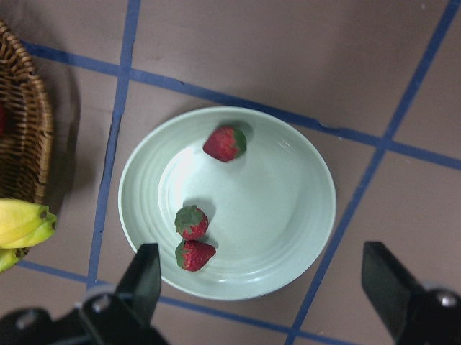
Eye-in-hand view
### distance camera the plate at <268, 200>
~32.0 centimeters

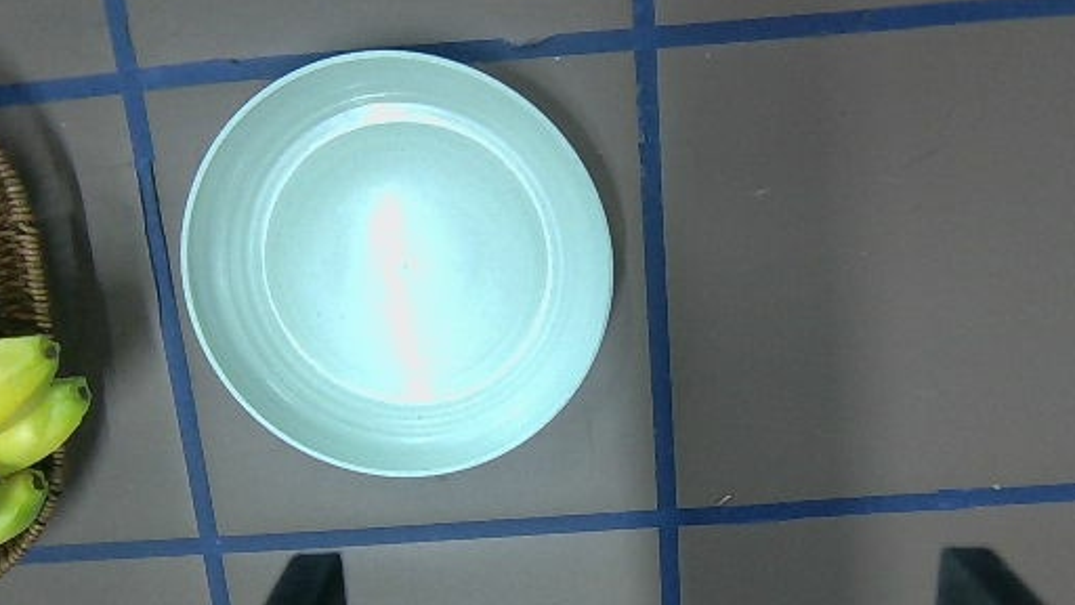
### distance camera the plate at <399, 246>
~46.2 centimeters

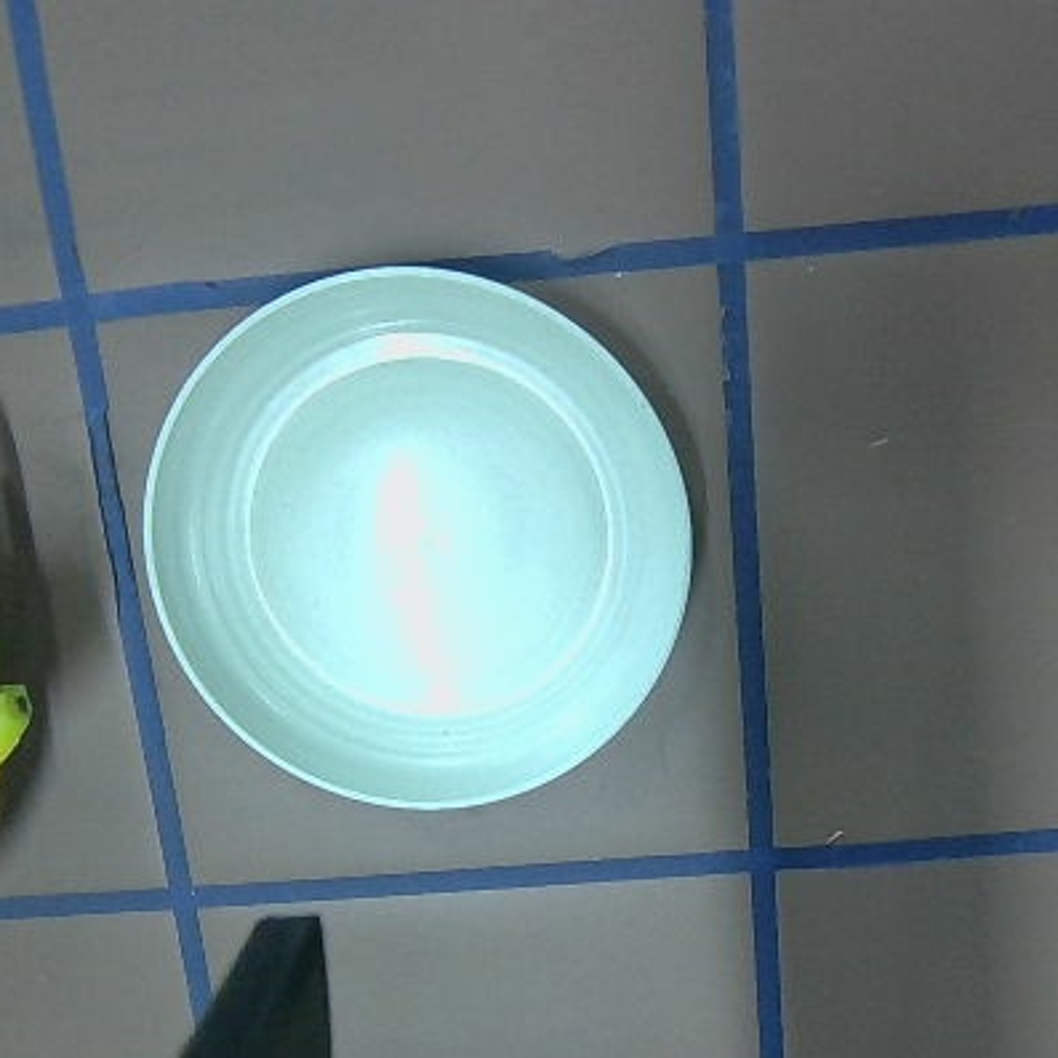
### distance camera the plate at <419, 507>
~46.1 centimeters

